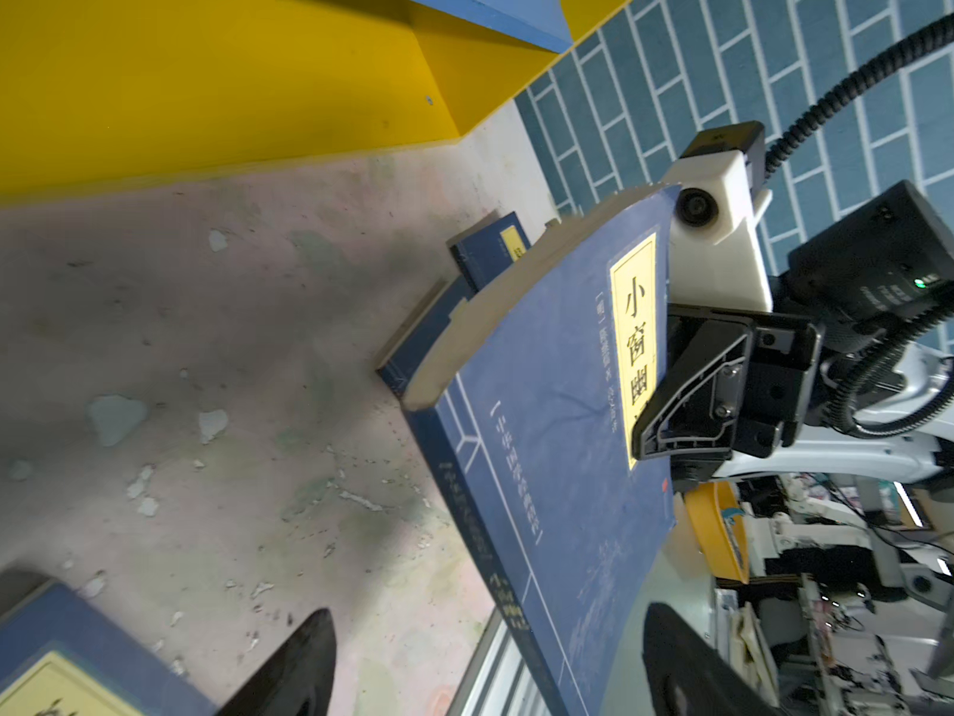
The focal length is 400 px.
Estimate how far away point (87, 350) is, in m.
0.170
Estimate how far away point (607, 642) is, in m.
0.168
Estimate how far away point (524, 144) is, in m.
0.599
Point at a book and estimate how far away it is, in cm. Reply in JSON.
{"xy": [529, 389], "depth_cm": 9.7}
